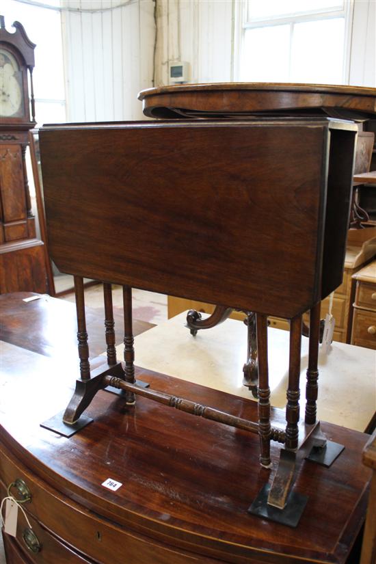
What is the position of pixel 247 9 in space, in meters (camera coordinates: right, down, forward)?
(0.50, -2.25, 4.09)

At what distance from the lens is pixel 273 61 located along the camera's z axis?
4.09m

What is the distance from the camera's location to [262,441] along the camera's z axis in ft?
3.24

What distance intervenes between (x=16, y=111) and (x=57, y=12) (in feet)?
4.41

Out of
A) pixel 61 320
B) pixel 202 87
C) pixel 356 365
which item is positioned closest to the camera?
pixel 202 87

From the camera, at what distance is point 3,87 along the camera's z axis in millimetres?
3064

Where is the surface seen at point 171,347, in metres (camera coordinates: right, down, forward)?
(-0.06, 0.23, 1.72)

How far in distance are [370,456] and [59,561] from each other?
30.5 inches

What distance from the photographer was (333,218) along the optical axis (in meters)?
0.99

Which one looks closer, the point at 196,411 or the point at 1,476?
the point at 196,411

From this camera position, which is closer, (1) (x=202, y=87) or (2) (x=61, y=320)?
(1) (x=202, y=87)

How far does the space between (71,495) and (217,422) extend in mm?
374

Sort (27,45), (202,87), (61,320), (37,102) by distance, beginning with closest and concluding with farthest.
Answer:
(202,87)
(61,320)
(27,45)
(37,102)

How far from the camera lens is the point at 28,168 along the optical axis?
3.97m

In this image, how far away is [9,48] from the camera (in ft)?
9.91

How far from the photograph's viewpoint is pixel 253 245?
85 centimetres

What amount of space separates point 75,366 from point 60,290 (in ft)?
9.05

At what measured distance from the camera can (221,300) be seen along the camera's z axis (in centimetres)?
92

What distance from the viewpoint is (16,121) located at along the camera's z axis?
3170 mm

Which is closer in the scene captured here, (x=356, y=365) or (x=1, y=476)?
(x=1, y=476)

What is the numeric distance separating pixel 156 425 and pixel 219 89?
76cm

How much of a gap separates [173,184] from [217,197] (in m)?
0.10

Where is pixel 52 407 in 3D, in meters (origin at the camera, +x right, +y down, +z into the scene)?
(-0.36, 0.33, 1.30)
